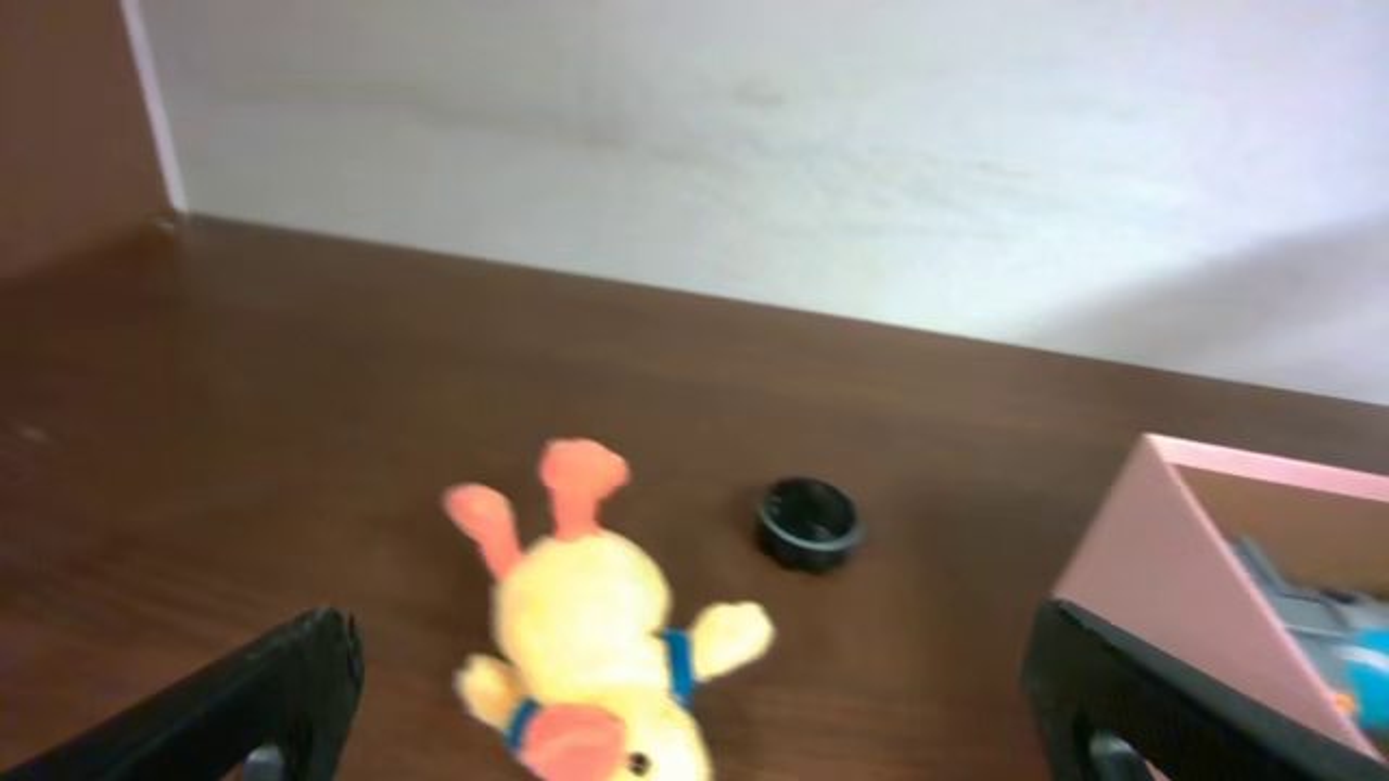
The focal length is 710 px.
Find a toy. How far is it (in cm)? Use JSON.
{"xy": [587, 697], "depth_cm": 23.6}
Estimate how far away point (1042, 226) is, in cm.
56.3
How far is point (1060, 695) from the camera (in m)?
0.087
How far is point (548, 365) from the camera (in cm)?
49.7
